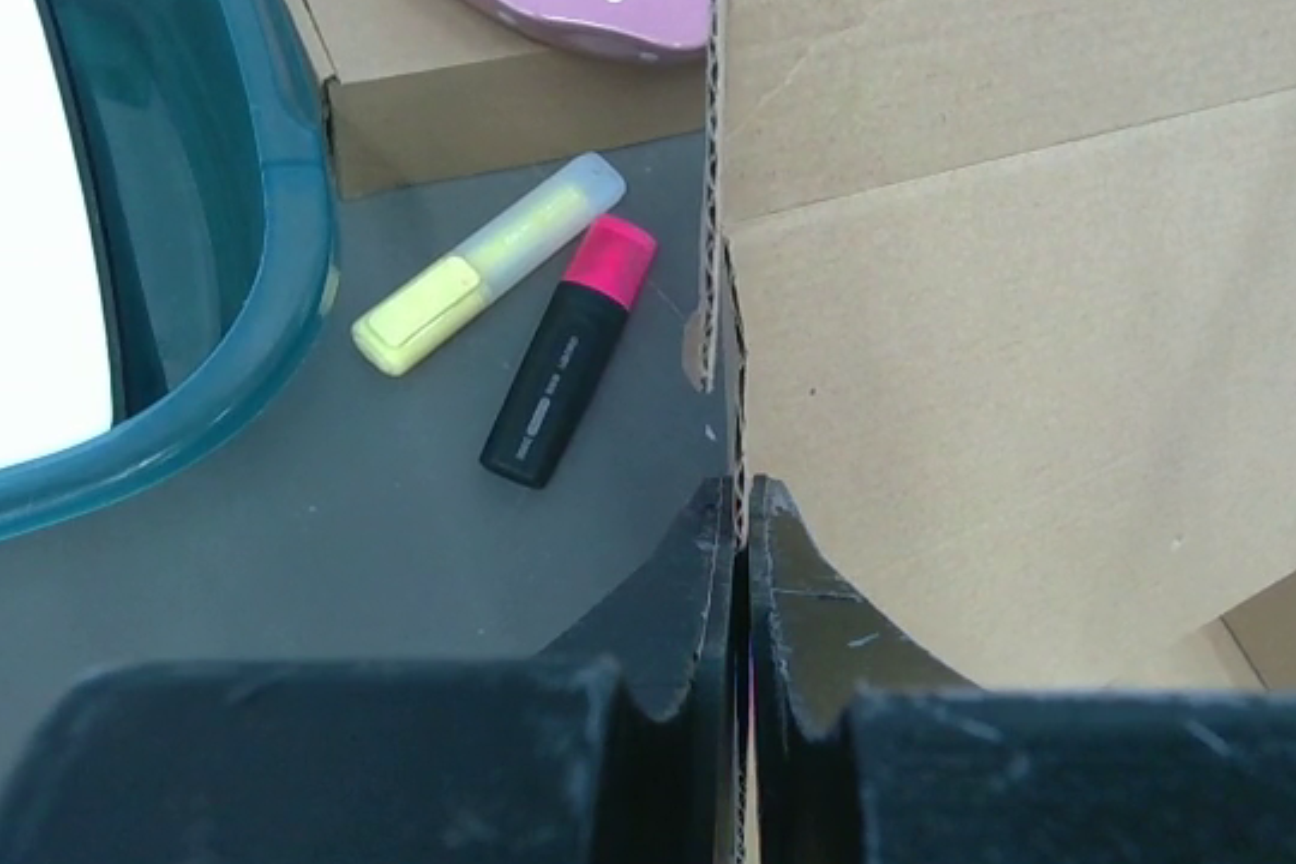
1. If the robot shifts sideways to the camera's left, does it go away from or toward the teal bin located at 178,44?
toward
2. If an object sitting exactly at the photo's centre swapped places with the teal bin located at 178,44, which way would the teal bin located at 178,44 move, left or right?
right
